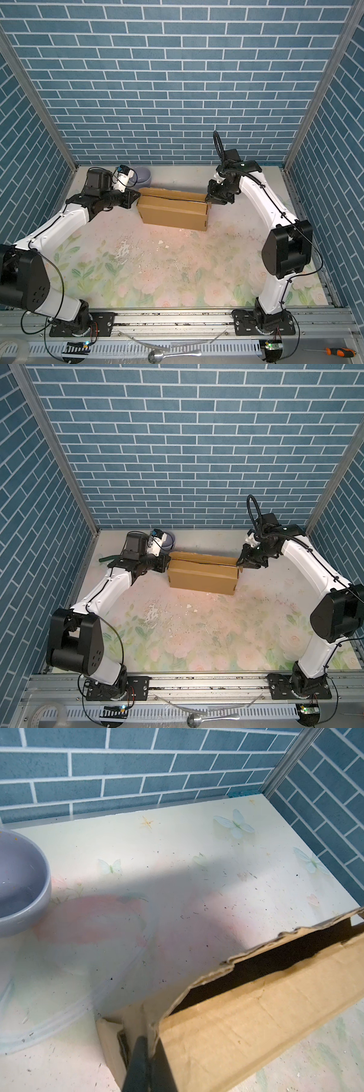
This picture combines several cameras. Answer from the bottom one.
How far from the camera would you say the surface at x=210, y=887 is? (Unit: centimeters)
43.2 centimeters.
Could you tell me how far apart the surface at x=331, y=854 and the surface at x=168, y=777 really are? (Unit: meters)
0.539 meters.
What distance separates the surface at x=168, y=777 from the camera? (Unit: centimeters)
48.6 centimeters.
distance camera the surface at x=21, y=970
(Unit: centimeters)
22.1 centimeters.
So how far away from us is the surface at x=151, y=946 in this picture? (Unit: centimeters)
31.5 centimeters.
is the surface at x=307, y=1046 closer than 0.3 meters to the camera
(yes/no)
No.
